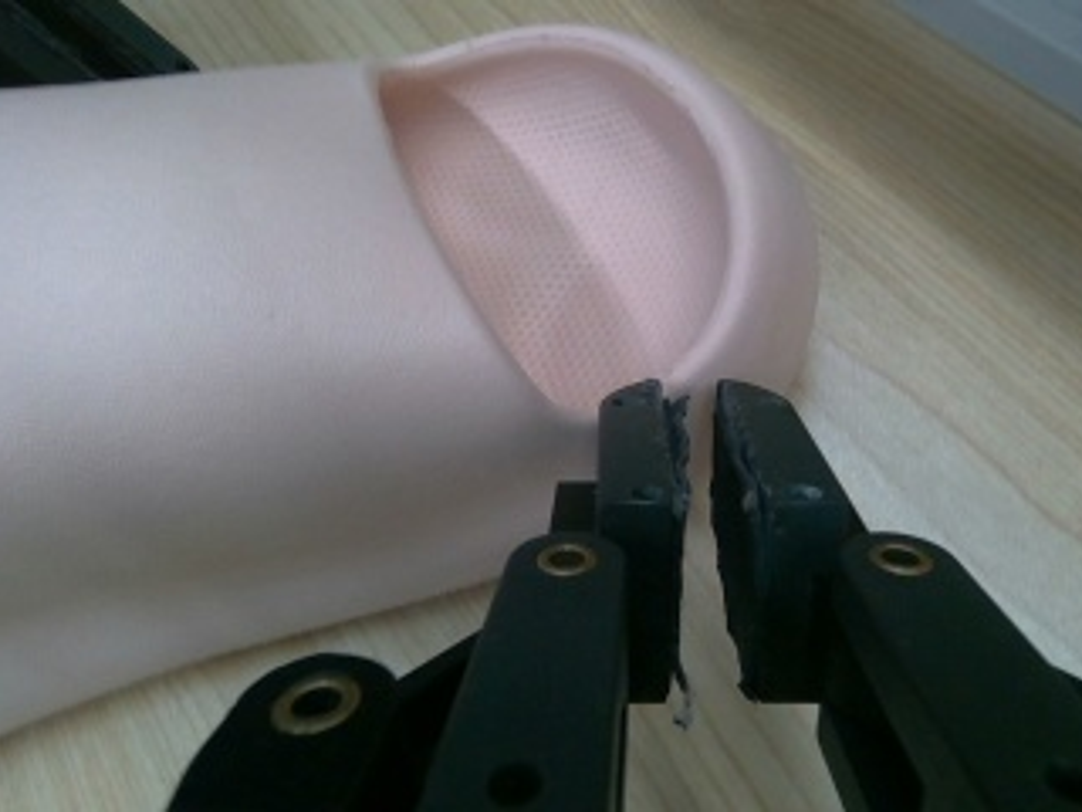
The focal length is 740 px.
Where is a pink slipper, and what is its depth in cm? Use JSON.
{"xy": [306, 414], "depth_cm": 9.9}
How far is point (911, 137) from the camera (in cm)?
15.7
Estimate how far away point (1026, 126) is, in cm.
15.3
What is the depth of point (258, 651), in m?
0.129
